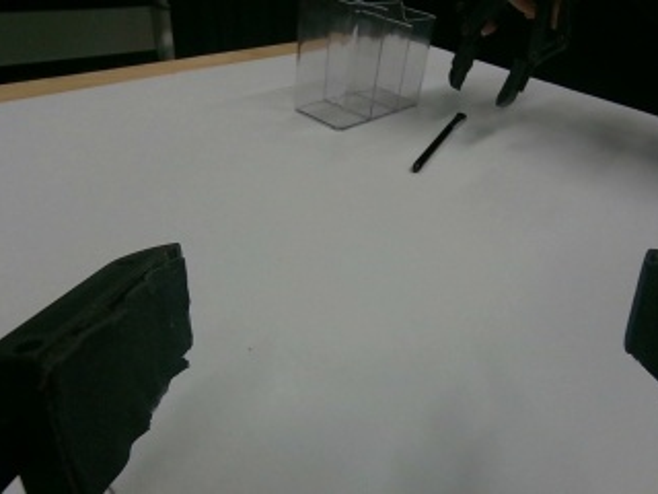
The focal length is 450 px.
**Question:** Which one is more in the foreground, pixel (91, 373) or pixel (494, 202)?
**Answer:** Pixel (91, 373).

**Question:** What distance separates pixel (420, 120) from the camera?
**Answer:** 17.1 inches.

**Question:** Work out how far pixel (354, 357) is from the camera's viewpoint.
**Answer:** 7.8 inches.

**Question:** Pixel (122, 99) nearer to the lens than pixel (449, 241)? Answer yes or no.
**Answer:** No.

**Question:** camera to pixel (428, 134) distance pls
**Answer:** 16.0 inches.

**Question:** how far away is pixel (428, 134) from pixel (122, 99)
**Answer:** 10.7 inches.

